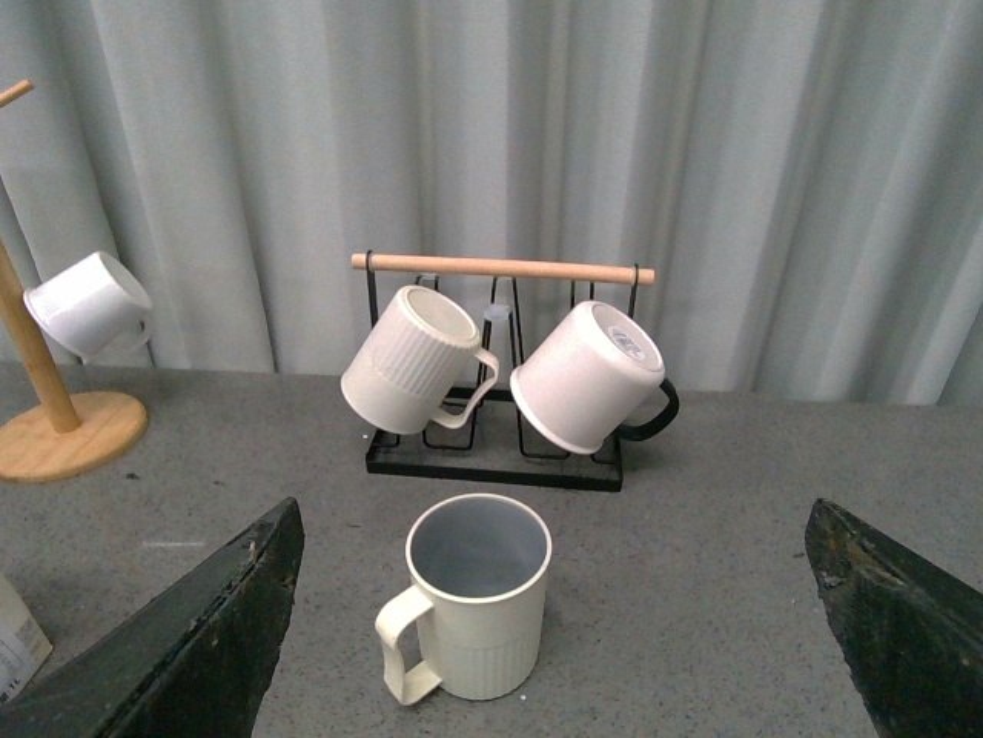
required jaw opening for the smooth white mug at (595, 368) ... 11.1 centimeters
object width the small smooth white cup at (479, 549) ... 8.0 centimeters
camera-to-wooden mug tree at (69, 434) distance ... 57.3 centimeters
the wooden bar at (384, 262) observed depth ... 51.4 centimeters
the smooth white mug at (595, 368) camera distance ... 43.6 centimeters
